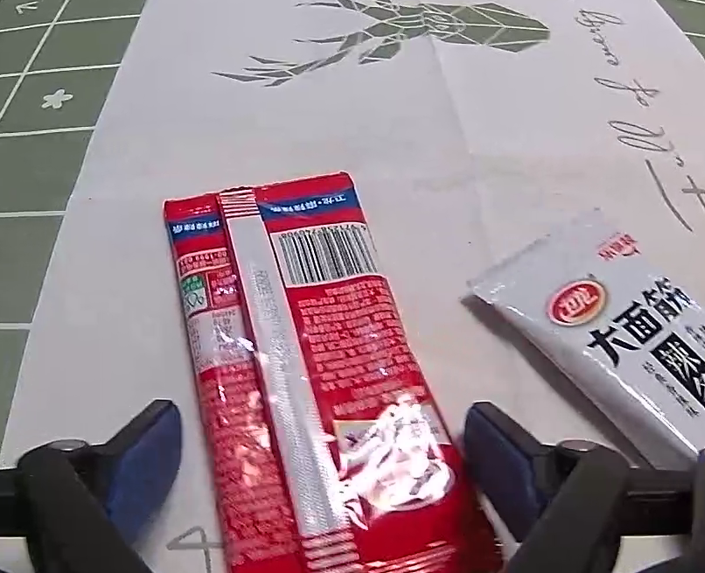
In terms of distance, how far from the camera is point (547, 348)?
0.169 meters

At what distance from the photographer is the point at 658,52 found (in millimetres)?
289

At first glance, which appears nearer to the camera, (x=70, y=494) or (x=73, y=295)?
(x=70, y=494)

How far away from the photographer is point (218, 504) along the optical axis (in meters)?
0.143

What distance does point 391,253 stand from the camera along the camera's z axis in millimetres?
197

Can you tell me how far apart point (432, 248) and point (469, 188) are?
3.2 cm

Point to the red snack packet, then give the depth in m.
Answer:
[318,380], 0.161 m

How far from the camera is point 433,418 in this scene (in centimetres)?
15.7

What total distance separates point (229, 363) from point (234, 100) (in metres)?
0.123

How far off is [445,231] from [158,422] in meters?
0.110

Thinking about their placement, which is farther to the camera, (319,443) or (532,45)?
(532,45)

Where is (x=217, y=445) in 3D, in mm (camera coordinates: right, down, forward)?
(-32, 38, 149)

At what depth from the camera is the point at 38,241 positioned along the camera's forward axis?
7.66 inches

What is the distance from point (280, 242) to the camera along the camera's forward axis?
0.189 metres

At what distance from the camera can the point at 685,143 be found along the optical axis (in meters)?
0.243

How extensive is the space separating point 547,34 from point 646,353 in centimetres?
18.8

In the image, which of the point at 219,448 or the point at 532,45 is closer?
the point at 219,448

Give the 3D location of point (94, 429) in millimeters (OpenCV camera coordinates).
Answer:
(-66, 37, 156)

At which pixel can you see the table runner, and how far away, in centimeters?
(327, 47), 26.9 centimeters
